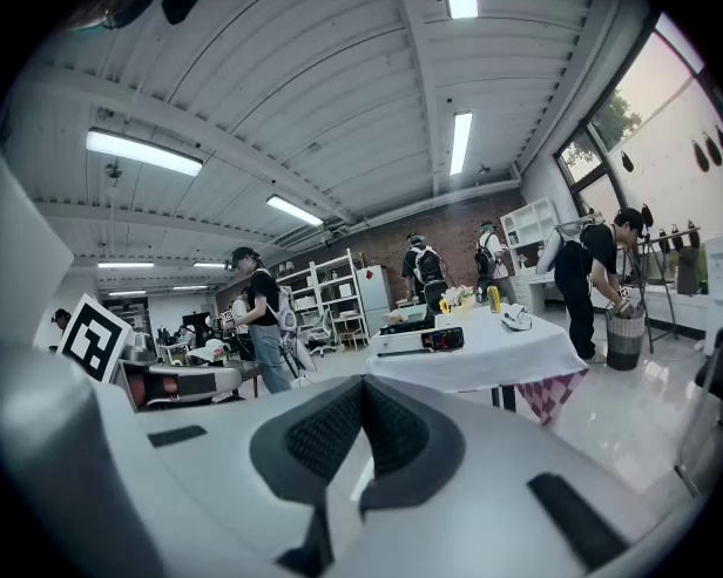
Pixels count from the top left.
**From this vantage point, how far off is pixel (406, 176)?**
roughly 2970 mm

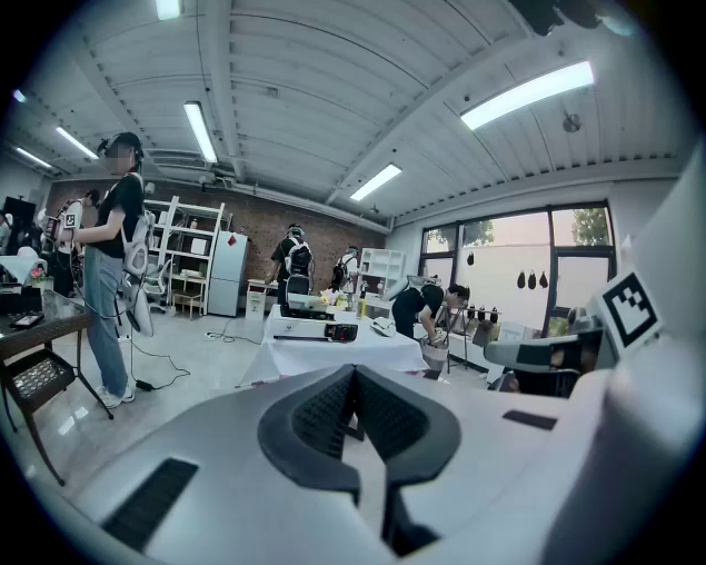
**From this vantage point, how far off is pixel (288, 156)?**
roughly 2446 mm

